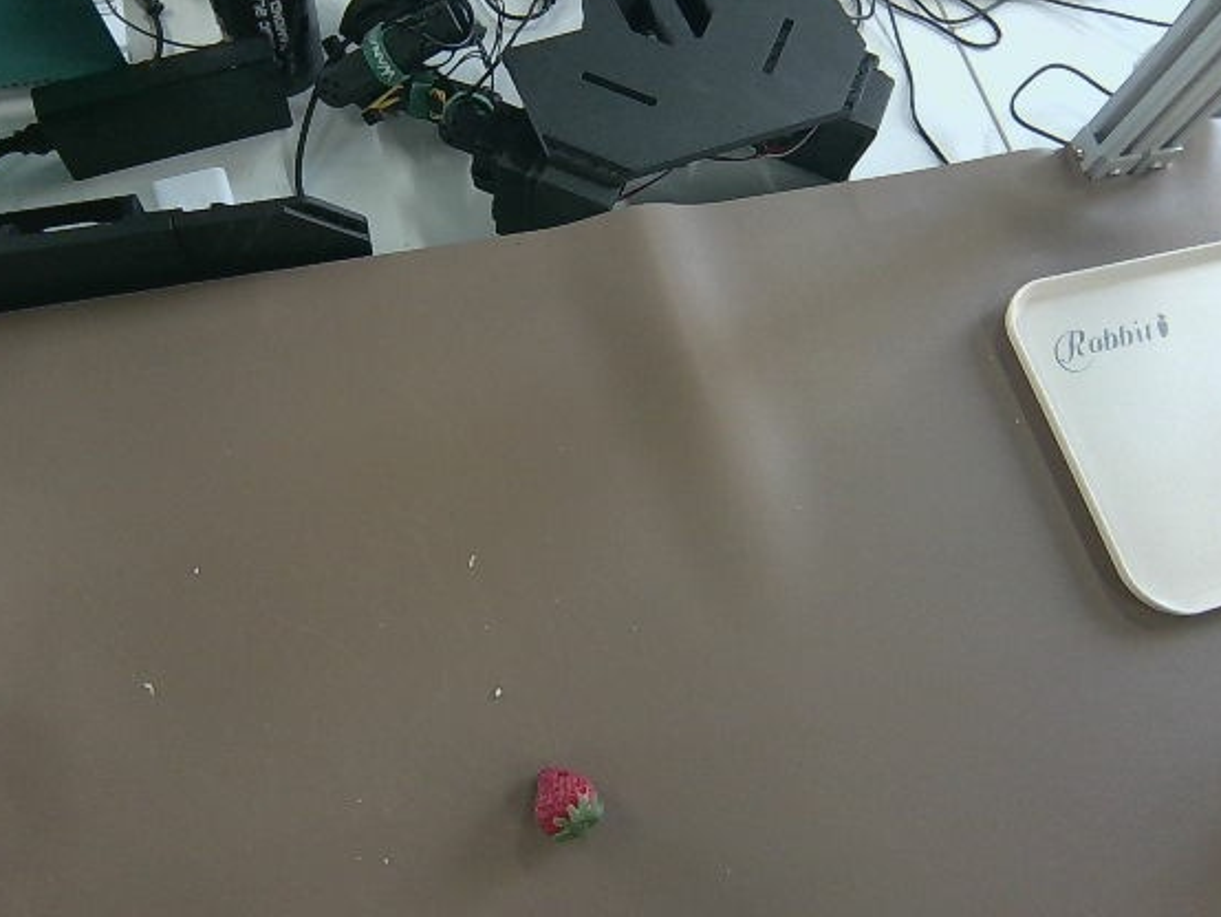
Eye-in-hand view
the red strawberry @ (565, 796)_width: 1.2 inches
